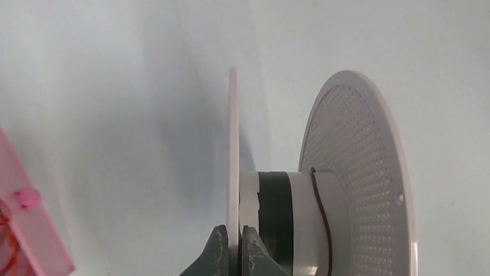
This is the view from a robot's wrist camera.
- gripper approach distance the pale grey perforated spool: 5.7 cm
